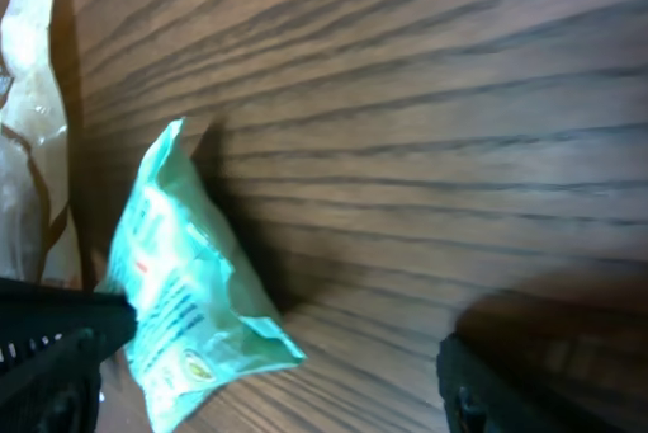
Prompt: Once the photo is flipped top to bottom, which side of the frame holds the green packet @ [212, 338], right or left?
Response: left

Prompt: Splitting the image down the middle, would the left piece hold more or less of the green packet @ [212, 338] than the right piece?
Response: more

